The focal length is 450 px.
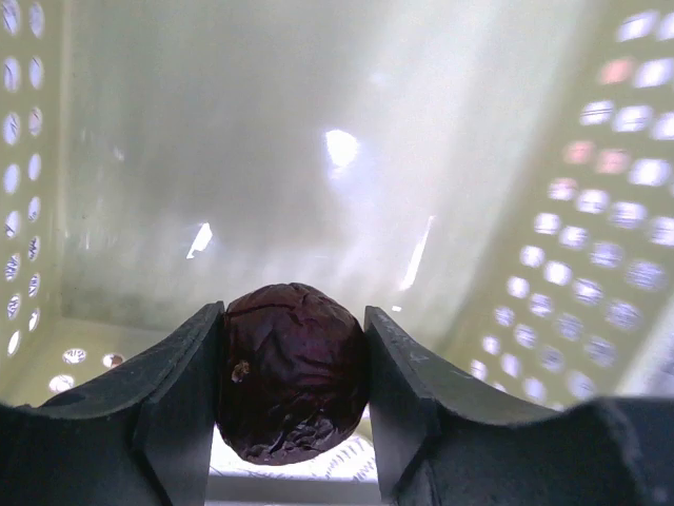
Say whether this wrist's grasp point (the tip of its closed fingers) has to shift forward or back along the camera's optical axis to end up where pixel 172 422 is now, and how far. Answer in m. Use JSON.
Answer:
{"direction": "back", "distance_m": 0.068}

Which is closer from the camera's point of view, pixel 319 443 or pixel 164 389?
pixel 164 389

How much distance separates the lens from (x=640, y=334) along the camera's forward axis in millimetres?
148

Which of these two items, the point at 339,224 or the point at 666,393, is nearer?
the point at 339,224

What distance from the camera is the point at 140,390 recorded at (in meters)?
0.075

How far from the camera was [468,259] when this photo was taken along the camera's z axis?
22.0cm

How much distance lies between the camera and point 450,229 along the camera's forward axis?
210 millimetres

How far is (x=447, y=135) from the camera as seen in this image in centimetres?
19.2

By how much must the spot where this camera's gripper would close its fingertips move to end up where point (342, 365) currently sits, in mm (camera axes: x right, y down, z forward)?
(16, 9, -32)

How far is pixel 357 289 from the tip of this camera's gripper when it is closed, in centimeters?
7.1

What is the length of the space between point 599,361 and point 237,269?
0.464 ft

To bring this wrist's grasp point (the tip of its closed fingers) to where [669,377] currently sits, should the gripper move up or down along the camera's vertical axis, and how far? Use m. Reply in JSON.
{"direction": "down", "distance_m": 0.056}

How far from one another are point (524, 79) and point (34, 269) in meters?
0.205

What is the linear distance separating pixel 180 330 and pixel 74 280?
0.101m

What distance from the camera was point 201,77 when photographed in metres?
0.163

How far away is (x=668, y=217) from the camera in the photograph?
0.145 m

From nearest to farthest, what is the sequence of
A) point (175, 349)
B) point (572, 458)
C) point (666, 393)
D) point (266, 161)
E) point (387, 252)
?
point (572, 458) < point (175, 349) < point (266, 161) < point (387, 252) < point (666, 393)

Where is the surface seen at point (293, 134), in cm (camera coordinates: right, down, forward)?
(-1.7, -4.7, 17.8)

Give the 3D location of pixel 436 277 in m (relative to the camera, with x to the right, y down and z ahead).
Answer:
(0.047, 0.012, 0.221)

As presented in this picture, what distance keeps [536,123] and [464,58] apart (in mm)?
42

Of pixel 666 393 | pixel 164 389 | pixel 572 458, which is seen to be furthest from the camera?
pixel 666 393

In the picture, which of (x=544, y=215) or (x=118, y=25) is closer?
(x=118, y=25)

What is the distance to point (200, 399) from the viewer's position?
0.103m

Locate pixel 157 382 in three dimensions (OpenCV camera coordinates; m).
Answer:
(-0.033, 0.024, 0.080)

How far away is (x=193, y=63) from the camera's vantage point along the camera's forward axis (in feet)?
0.527

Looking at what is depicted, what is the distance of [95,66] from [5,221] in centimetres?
6.3

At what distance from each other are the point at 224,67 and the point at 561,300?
0.153 metres
